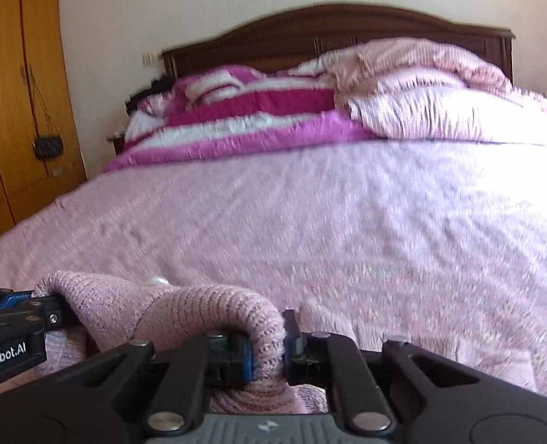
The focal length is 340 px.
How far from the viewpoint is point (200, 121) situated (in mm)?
1589

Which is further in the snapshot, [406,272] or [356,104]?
[356,104]

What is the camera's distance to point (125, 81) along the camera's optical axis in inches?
83.72

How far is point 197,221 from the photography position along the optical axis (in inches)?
24.05

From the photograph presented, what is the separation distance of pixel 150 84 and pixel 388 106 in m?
1.701

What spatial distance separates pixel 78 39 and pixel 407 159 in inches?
97.83

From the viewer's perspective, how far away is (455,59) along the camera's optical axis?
1044 millimetres

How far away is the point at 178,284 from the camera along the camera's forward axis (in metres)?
0.404

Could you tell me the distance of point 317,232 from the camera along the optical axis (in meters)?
0.496

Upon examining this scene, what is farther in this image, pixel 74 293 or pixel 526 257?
pixel 526 257

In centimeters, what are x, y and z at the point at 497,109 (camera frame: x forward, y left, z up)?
(95.6, -75.5, 38.7)

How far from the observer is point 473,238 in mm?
426

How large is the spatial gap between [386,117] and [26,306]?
3.457 feet

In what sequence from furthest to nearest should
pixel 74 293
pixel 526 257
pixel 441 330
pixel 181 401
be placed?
1. pixel 526 257
2. pixel 441 330
3. pixel 74 293
4. pixel 181 401

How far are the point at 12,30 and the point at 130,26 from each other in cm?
87.0

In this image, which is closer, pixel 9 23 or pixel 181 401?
pixel 181 401

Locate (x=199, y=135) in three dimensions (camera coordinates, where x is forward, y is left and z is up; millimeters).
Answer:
(1461, 318, 378)

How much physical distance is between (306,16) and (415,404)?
6.649 feet

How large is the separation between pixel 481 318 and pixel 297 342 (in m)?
0.262

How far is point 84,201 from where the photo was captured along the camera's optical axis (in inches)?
35.87

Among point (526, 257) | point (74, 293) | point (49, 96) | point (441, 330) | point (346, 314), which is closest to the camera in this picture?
point (74, 293)

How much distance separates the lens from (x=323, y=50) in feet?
5.785

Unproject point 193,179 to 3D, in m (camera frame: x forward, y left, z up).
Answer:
(0.946, 0.220, 0.119)
